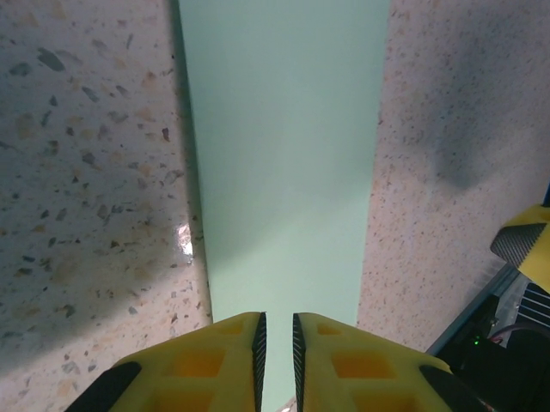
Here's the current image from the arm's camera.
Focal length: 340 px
distance from fingertips to the thin mint-green creased paper sheet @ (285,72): 0.080 m.
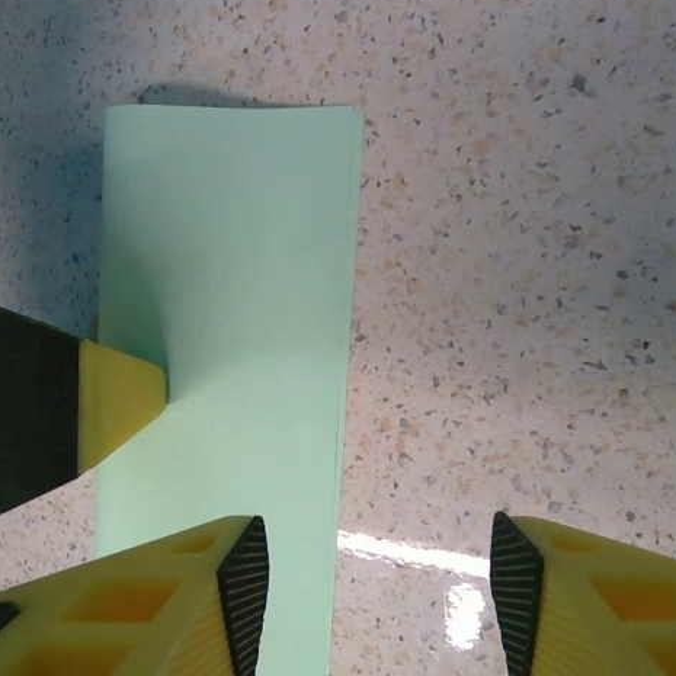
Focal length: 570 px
distance from fingertips to the thin mint-green creased paper sheet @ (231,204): 0.129 m.
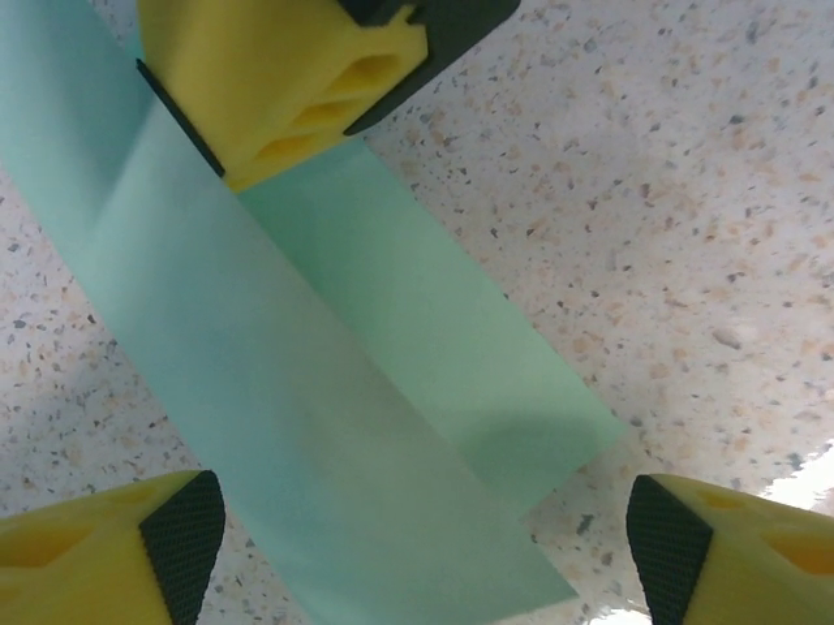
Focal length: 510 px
distance from fingertips to the paper @ (461,352): 0.046 m.
